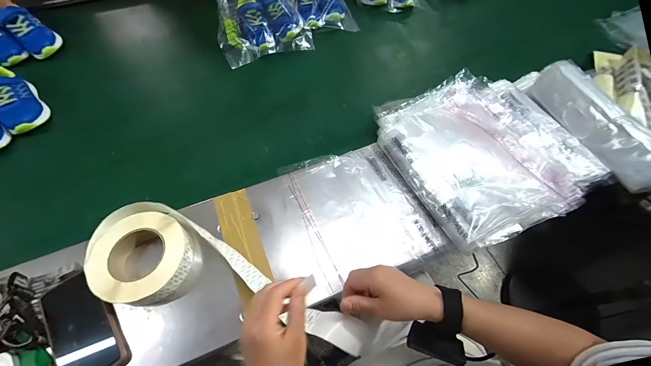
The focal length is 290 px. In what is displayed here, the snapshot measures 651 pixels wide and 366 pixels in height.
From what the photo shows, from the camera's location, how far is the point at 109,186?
574 mm

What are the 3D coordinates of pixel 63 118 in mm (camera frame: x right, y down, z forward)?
(-583, -144, 636)

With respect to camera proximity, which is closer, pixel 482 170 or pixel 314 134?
pixel 482 170

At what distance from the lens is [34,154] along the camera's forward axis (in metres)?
0.587

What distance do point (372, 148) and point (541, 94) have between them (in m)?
0.397

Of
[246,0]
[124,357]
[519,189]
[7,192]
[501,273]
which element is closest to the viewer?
[124,357]

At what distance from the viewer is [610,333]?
96.8 centimetres

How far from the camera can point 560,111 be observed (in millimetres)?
609

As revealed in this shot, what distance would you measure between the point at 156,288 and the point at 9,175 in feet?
1.444

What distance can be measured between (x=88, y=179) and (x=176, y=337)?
37.0 cm

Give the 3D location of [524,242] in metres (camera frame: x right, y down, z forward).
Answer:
(0.759, 0.225, 1.090)

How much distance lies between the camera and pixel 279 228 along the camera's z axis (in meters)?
0.506

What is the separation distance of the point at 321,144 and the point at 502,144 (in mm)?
358

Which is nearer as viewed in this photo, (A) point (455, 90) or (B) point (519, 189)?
(B) point (519, 189)

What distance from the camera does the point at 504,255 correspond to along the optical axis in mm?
1218

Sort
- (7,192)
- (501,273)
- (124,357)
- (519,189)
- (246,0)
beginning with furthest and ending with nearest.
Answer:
1. (501,273)
2. (246,0)
3. (7,192)
4. (519,189)
5. (124,357)

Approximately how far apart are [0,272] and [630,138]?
111.0 centimetres

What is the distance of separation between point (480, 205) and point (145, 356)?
56.8 centimetres

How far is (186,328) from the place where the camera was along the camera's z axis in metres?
0.439

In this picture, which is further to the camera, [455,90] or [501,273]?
[501,273]

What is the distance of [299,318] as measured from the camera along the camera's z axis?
30.0 cm

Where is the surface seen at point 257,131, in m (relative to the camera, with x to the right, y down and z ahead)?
(-0.162, -0.122, 0.676)

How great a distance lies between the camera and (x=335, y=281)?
0.461m
